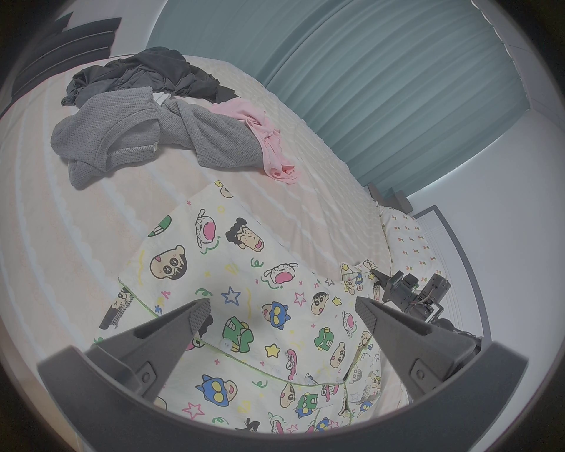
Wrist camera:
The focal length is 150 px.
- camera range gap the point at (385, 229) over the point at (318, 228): 49.5 cm
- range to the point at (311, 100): 97.5 cm
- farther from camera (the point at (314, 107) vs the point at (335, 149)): the point at (335, 149)
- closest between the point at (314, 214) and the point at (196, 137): the point at (196, 137)
